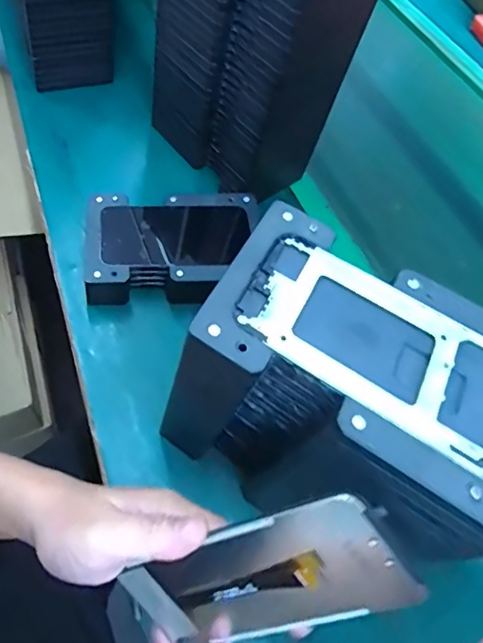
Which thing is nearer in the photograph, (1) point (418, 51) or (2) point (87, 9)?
(2) point (87, 9)

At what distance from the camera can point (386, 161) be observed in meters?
0.655

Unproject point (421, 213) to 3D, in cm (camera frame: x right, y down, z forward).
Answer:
(22.5, -14.3, 66.6)

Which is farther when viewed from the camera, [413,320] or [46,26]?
[46,26]

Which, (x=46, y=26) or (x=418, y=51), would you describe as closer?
(x=46, y=26)

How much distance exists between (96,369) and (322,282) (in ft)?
0.921

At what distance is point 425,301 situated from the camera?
314mm

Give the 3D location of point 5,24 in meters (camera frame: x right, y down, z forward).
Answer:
(-0.397, -0.500, 0.717)

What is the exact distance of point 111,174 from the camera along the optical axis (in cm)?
60.7

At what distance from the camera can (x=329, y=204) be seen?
26.01 inches

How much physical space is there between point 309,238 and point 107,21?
1.560ft

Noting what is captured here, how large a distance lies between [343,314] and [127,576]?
21.2 cm

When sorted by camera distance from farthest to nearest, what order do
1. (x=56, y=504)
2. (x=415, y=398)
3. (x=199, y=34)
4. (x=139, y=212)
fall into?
(x=139, y=212) > (x=199, y=34) > (x=56, y=504) > (x=415, y=398)

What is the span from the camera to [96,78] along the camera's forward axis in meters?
0.654

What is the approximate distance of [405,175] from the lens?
661mm

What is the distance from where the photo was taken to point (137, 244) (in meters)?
0.498

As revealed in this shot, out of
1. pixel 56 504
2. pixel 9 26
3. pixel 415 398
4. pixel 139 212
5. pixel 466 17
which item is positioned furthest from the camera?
pixel 466 17

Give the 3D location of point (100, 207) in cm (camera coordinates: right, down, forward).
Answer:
(-15.4, -12.4, 51.9)

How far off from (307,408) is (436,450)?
7.3cm

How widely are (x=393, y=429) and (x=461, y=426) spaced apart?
0.125 ft

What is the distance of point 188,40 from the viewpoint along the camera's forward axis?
473mm

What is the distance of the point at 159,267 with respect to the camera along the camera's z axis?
506 mm

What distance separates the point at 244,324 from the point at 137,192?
37.3 centimetres
